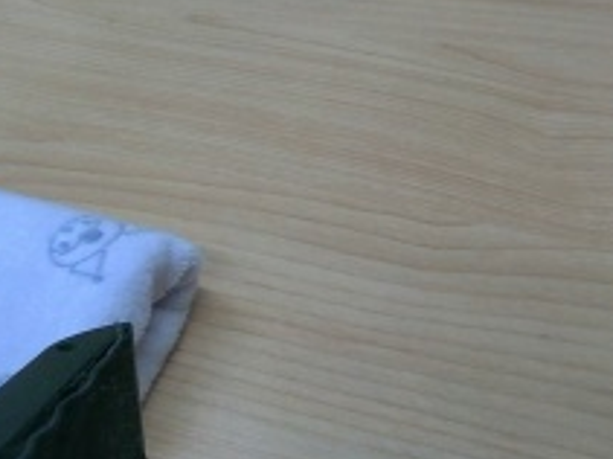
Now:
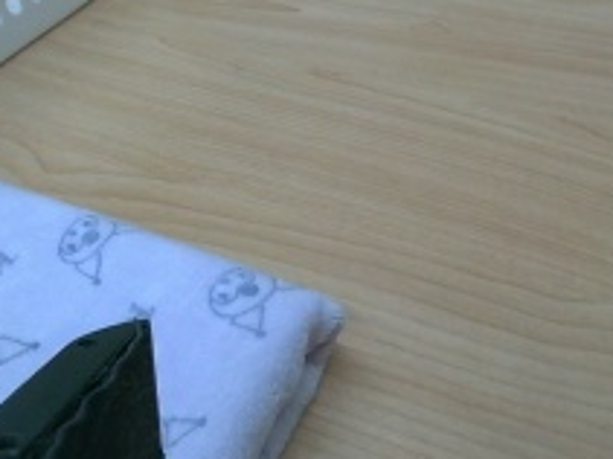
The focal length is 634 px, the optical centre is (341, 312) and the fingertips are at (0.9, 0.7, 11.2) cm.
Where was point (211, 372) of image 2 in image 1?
[46, 323]
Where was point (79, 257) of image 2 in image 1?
out of view
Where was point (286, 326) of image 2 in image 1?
[126, 269]
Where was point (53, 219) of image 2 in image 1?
out of view
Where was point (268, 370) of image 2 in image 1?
[105, 315]
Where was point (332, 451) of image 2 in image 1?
[196, 398]
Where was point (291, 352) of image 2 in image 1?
[132, 295]
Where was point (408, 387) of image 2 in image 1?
[276, 326]
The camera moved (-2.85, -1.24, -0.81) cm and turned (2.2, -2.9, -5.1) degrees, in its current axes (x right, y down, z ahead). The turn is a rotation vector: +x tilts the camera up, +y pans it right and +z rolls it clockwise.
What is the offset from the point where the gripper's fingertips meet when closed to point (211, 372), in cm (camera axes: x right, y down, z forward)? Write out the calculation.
Same point in image 1: (46, 323)
Lens distortion: small
Corrected for the turn = (46, 323) rotated by (-2.2, 2.9, 5.1) degrees = (83, 323)
Disparity in x = 83 − 211 = -128 px
Pixels from centre = 83 − 341 = -258 px
Depth = (focal length × move right − pixels from centre × move ahead) ÷ disparity = (634 × (-2.85) − (-258) × (-0.81)) ÷ (-128) = (-1806.9 − 208.98) ÷ (-128) = -2015.88 ÷ (-128) = 15.7 cm
Right of the camera = (x − centre x) × depth ÷ focal length = (211 − 341) × 15.7 ÷ 634 = -3.2 cm
Down from the camera = (y − centre y) × depth ÷ focal length = (372 − 312) × 15.7 ÷ 634 = 1.5 cm
From the fingertips = (right, down, depth) − fingertips = (-3.2, 1.5, 15.7) − (0.9, 0.7, 11.2) = (-4.1, 0.8, 4.5) cm
If I closed now, would that point be between the fingertips? no
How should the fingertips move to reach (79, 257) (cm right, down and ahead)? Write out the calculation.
Same point in image 1: out of view, so can't triangulate
Depth ≈ 19.2 cm
Right of the camera = (x − centre x) × depth ÷ focal length = (79 − 341) × 19.2 ÷ 634 = -7.9 cm
Down from the camera = (y − centre y) × depth ÷ focal length = (257 − 312) × 19.2 ÷ 634 = -1.7 cm
From the fingertips = (right, down, depth) − fingertips = (-7.9, -1.7, 19.2) − (0.9, 0.7, 11.2) = (-8.8, -2.4, 8.0) cm
If I closed now, would that point be between the fingertips? no
